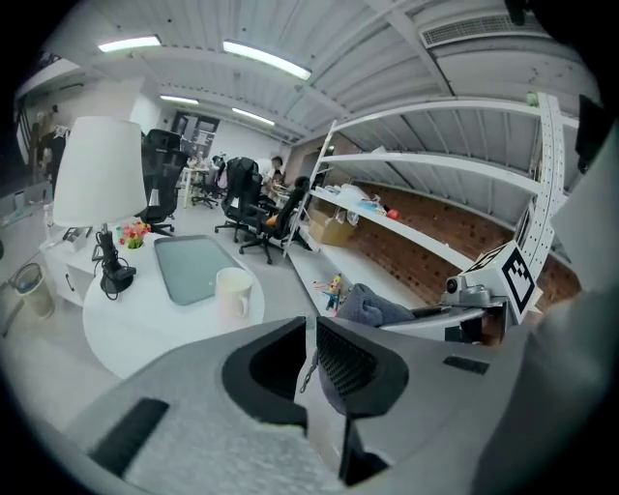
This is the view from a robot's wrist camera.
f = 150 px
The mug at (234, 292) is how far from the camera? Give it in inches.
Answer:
I'd estimate 10.9 inches.
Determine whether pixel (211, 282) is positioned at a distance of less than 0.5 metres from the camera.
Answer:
Yes
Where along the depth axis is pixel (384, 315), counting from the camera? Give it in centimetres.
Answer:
That's 12.3 centimetres.
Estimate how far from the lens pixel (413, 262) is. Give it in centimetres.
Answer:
Estimated at 117.6 centimetres.
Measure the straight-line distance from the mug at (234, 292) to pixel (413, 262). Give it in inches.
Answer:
Estimated: 56.3 inches.
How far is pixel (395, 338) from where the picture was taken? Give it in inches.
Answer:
Around 2.4 inches.
